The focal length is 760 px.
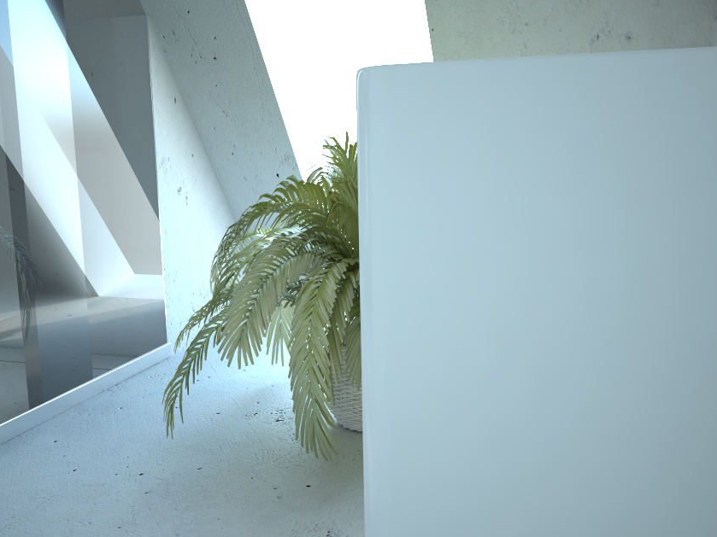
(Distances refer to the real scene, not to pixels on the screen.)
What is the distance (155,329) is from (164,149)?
722 millimetres

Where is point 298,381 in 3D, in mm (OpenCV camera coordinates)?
(-149, 281, 1894)

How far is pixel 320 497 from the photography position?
6.18ft

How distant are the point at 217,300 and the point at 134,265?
2.98 feet

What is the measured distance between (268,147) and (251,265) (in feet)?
4.43

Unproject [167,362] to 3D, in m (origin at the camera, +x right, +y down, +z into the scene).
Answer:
(-0.77, 0.38, 3.06)

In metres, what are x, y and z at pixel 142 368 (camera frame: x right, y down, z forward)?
(-0.84, 0.39, 2.94)

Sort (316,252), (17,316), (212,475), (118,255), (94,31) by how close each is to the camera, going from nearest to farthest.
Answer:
1. (212,475)
2. (316,252)
3. (17,316)
4. (94,31)
5. (118,255)

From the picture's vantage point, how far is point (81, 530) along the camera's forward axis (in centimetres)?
175

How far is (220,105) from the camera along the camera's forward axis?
3.15 m

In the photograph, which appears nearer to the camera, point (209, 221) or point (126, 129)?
point (126, 129)

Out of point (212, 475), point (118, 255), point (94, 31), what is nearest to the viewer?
point (212, 475)

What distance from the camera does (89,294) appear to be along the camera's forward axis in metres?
2.63

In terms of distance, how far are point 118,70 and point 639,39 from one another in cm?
183

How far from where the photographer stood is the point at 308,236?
7.06 feet

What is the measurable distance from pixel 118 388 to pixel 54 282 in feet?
1.65

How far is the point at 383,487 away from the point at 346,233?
200 centimetres

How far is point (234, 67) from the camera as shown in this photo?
9.82 feet

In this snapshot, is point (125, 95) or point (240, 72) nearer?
point (125, 95)

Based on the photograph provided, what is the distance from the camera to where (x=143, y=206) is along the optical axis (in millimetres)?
2922

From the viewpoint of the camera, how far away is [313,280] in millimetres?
1995

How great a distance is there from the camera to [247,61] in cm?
296

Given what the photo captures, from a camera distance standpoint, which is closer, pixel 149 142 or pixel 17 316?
pixel 17 316
